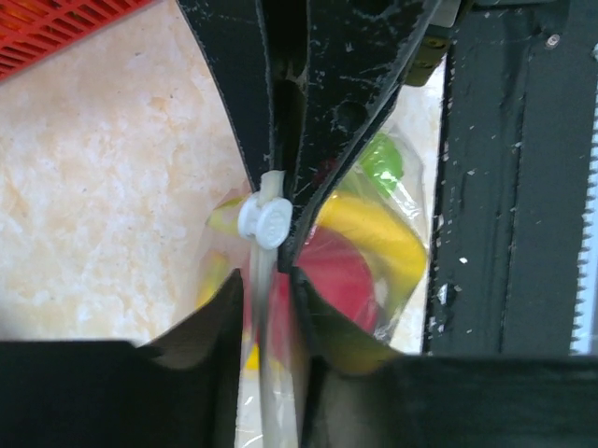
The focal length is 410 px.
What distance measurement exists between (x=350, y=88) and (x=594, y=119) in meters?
0.356

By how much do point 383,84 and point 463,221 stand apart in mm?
315

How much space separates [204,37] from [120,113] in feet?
1.230

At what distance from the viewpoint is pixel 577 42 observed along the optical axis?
0.350 m

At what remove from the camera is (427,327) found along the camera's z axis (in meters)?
0.381

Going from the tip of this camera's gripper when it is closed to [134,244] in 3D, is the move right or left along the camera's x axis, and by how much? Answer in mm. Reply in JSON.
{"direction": "left", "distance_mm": 165}

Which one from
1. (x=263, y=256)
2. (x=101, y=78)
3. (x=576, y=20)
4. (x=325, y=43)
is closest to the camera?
(x=325, y=43)

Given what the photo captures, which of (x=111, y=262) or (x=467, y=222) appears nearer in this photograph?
(x=467, y=222)

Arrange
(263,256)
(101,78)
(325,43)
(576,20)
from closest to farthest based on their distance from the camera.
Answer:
1. (325,43)
2. (263,256)
3. (576,20)
4. (101,78)

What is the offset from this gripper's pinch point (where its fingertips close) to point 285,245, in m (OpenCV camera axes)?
(0.007, -0.012, -0.012)

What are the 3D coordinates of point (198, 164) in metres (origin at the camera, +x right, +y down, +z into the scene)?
(-0.103, -0.060, 0.404)

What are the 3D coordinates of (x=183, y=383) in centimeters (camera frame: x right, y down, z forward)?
(-1.3, 1.8, 4.5)

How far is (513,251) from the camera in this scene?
14.32 inches

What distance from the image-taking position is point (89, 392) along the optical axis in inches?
1.18

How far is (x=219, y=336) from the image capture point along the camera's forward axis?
0.272 ft

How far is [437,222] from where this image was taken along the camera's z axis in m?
0.376

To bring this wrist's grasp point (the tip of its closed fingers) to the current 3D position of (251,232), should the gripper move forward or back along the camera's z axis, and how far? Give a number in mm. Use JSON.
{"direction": "back", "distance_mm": 24}

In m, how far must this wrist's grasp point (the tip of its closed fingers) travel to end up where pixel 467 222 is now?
0.275

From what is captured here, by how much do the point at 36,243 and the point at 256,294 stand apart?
0.412 metres

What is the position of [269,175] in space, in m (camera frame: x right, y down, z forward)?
(-0.009, -0.014, 0.119)

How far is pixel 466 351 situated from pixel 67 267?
418 mm

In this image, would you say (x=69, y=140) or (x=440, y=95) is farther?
(x=69, y=140)

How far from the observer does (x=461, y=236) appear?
0.373 meters

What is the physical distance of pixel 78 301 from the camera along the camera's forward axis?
430mm

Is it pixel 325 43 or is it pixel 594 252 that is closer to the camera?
pixel 325 43

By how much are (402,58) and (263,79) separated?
0.032 metres

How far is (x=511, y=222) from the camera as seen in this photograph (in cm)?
36.5
